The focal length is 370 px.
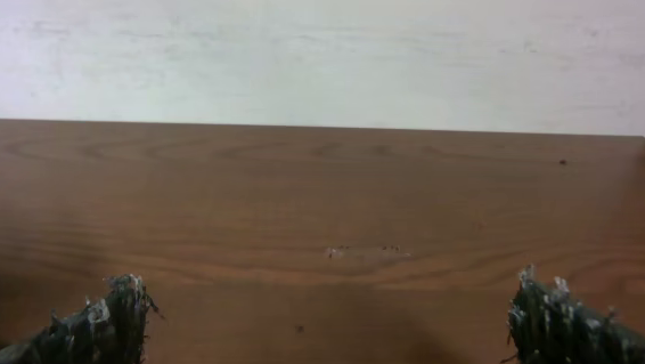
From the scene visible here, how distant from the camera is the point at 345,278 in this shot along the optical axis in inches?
12.96

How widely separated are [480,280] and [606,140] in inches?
17.97

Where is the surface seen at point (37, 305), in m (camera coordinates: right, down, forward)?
(-0.229, 0.099, 0.291)

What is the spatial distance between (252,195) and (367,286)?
183 mm

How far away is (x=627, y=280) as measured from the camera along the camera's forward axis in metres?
0.340

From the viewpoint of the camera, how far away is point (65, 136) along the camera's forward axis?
0.553 m

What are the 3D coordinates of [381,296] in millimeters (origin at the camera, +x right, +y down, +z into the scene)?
(50, 97, 314)

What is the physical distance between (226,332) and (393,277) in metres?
0.150

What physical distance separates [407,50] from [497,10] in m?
0.135

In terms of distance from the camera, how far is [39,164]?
1.566ft

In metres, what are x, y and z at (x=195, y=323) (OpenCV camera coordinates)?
(-0.098, 0.109, 0.283)

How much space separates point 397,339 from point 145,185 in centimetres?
33.8

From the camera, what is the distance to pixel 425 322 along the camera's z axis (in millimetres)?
293

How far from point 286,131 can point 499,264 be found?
369 millimetres

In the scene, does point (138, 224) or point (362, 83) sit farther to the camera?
point (362, 83)

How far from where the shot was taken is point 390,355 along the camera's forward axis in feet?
0.874

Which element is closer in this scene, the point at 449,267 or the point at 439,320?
the point at 439,320

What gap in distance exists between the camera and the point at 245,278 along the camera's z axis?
32.4cm

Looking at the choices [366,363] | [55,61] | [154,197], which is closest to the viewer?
[366,363]

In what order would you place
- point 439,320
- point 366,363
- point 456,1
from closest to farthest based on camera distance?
point 366,363 → point 439,320 → point 456,1

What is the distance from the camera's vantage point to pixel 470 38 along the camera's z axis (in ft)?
1.792

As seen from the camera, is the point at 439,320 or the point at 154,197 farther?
the point at 154,197

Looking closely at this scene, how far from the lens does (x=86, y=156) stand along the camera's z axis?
50.0 centimetres
